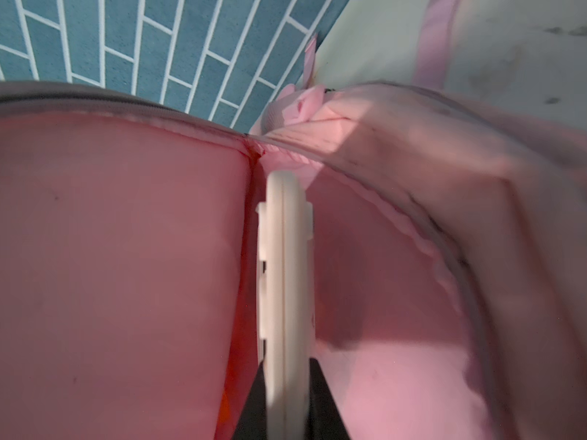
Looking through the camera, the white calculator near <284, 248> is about 3 in away.
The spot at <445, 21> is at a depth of 8 in.
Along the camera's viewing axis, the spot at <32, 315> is 4 in out.
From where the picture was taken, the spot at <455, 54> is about 8 in away.
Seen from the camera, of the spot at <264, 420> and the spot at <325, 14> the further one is the spot at <325, 14>.
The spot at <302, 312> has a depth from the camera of 3 in.
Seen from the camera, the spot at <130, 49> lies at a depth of 14 in.
